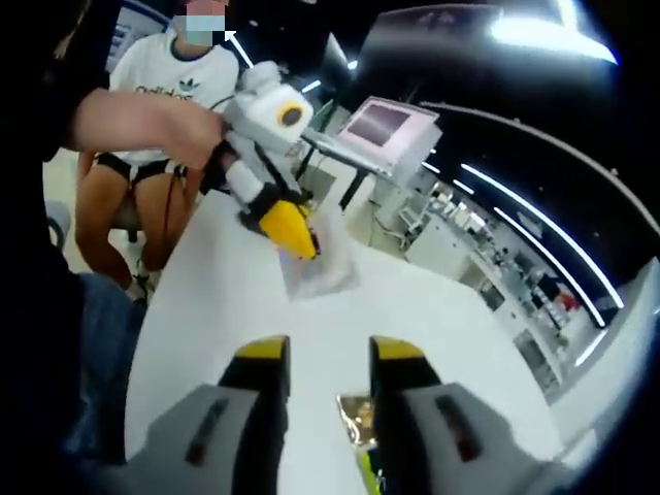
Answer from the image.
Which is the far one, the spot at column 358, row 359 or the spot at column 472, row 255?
spot at column 472, row 255
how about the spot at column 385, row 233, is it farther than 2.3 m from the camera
Yes.
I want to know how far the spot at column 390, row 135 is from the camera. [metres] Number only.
0.58
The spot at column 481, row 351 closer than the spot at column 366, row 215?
Yes.
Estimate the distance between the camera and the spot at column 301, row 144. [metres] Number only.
1.57
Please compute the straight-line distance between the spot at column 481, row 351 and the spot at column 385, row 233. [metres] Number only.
3.08
